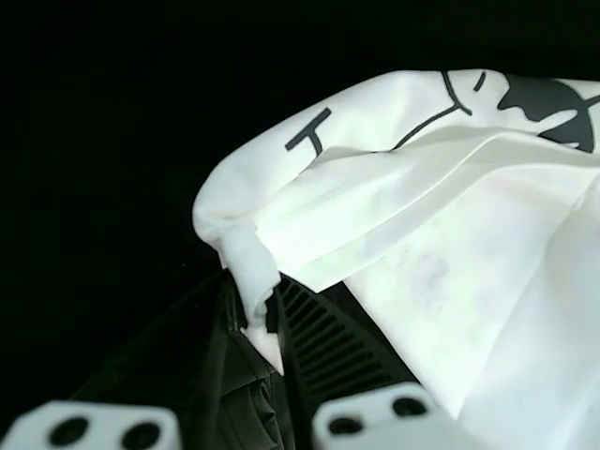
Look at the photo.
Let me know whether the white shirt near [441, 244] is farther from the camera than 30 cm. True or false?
False
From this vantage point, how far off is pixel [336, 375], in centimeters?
Around 8.9 cm
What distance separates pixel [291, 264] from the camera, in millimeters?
Around 155 mm
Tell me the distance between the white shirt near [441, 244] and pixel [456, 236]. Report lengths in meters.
Around 0.007 m
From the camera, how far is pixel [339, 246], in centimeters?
Around 15.9 cm
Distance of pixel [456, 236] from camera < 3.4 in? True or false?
False
